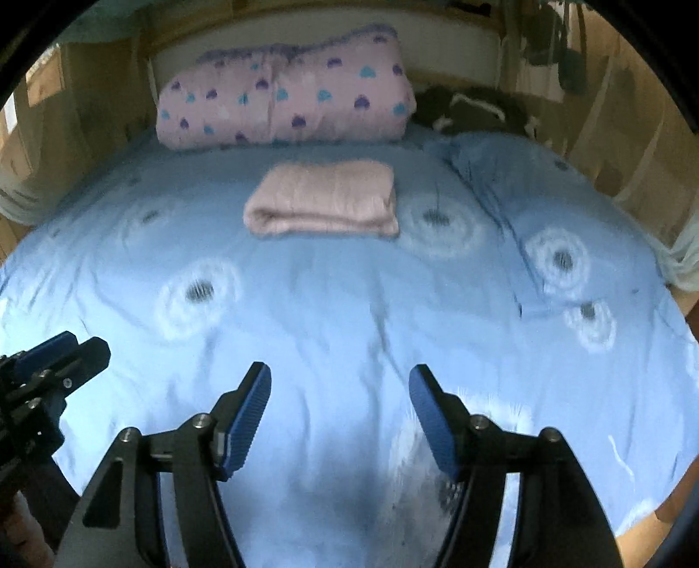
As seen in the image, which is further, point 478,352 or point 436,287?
point 436,287

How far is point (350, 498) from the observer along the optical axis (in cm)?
17.9

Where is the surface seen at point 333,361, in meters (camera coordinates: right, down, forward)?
(-0.007, 0.065, 0.266)

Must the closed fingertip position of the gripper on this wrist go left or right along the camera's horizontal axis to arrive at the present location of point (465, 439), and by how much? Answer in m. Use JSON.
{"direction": "right", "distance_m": 0.036}

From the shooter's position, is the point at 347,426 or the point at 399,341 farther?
the point at 399,341

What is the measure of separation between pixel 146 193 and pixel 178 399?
63.5 cm

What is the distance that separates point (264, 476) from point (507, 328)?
1.028 ft

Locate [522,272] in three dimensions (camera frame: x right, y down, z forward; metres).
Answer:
(0.275, -0.037, 0.334)

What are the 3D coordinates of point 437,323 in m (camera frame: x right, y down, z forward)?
(0.112, 0.031, 0.292)

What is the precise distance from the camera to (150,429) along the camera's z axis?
20.2cm

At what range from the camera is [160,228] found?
1.422 feet

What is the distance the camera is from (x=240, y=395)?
0.09 metres

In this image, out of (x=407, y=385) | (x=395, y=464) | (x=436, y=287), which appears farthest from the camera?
(x=436, y=287)

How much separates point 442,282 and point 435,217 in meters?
0.16

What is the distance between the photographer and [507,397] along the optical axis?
0.23 m

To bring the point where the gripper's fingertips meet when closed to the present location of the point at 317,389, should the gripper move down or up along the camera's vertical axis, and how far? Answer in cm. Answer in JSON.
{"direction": "down", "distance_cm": 5.3}

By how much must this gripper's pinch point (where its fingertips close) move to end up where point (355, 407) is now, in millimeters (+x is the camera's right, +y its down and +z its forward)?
(13, 67, 105)

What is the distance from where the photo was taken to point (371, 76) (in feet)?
1.73

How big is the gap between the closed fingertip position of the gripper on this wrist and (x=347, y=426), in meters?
0.12

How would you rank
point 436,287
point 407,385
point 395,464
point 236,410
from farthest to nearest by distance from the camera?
point 436,287
point 407,385
point 395,464
point 236,410

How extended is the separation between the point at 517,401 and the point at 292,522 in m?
0.25

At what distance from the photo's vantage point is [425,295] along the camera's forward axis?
319 millimetres

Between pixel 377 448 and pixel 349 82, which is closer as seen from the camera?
pixel 377 448

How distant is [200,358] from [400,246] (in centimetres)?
30.4

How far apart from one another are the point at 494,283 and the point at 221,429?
0.37 meters

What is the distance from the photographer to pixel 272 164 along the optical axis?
0.61 metres

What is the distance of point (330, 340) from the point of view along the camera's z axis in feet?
0.93
